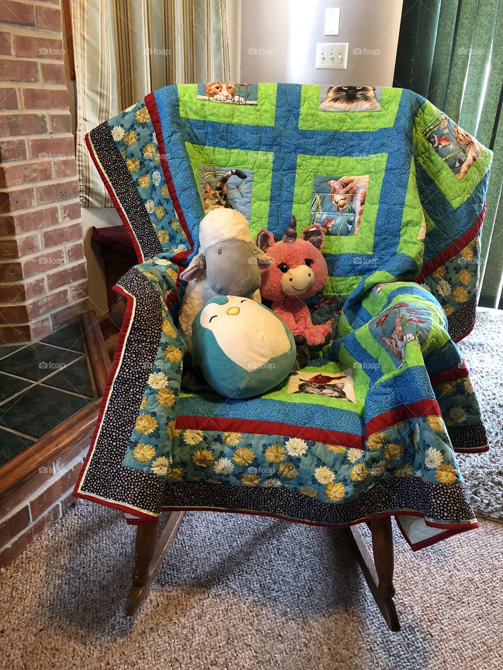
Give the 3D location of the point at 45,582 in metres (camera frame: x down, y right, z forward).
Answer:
(0.58, -0.49, 1.25)

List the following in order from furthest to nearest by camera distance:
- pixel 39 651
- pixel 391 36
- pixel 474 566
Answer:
pixel 391 36, pixel 474 566, pixel 39 651

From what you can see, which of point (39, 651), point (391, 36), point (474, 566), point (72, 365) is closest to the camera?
point (39, 651)

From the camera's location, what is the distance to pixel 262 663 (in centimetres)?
109

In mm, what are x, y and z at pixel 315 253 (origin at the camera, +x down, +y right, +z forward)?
(-215, 169, 1401)

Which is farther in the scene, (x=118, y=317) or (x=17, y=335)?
(x=118, y=317)

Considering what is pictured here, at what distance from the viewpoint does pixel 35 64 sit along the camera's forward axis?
1752 mm

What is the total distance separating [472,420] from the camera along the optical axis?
1218 mm

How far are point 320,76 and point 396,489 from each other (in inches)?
74.9

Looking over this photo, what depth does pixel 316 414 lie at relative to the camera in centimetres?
108

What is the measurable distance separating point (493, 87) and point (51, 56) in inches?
76.7

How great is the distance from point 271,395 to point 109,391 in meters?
0.34

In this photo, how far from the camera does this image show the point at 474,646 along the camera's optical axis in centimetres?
115

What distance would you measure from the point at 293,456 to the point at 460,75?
88.7 inches

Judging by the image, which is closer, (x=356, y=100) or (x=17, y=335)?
(x=356, y=100)

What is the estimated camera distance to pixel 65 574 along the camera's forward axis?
1.28 metres

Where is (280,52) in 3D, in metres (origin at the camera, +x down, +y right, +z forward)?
(-1.24, 0.13, 2.33)

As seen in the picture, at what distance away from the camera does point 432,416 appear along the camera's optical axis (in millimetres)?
982

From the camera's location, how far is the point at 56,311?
204 centimetres

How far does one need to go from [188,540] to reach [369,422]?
0.64 meters

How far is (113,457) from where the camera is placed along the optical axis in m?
1.03

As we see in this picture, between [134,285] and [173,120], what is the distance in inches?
20.4
